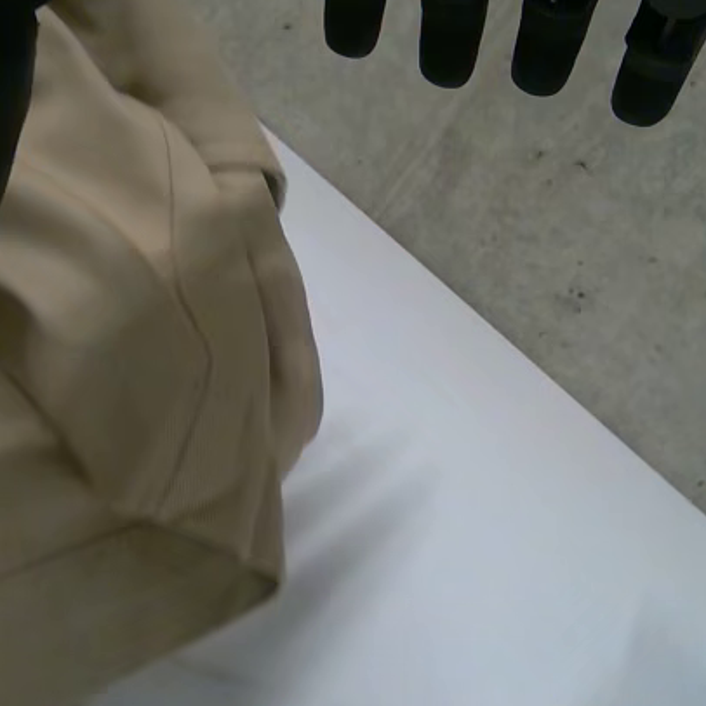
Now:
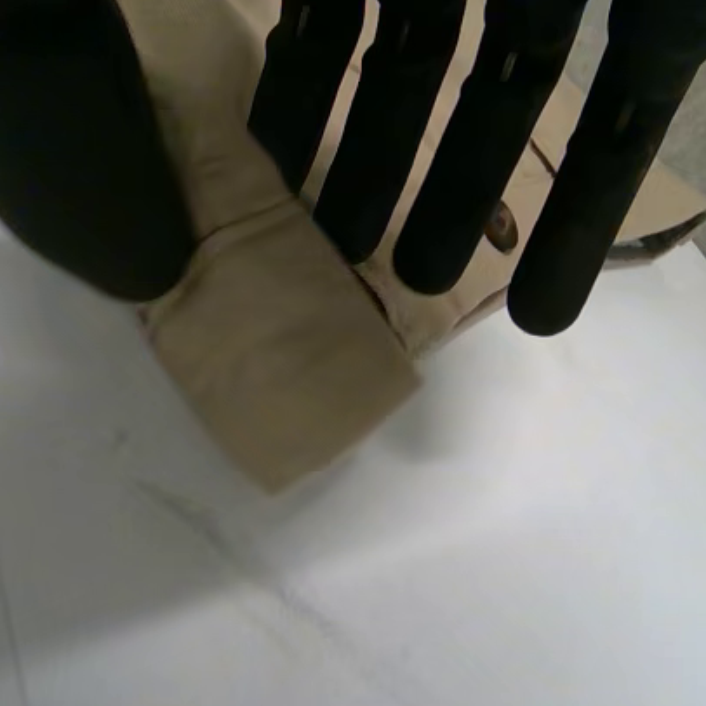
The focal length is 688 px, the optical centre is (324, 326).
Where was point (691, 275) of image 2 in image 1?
[438, 311]
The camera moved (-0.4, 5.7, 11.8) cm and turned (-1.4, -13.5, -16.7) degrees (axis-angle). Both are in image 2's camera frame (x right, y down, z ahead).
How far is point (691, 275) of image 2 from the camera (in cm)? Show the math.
Same point in image 1: (438, 311)
Lens distortion: small
Without the rotation = (438, 311) rotated by (1.4, 13.5, 16.7) degrees = (614, 353)
Parallax in y = 353 - 275 = 78 px
Pixels from centre = 353 - 326 = 27 px
Depth = (focal length × move down - pixels from centre × move ahead) / parallax = (688 × 5.7 - 27 × 11.8) / 78 = (3921.6 - 318.6) / 78 = 3603 / 78 = 46.2 cm
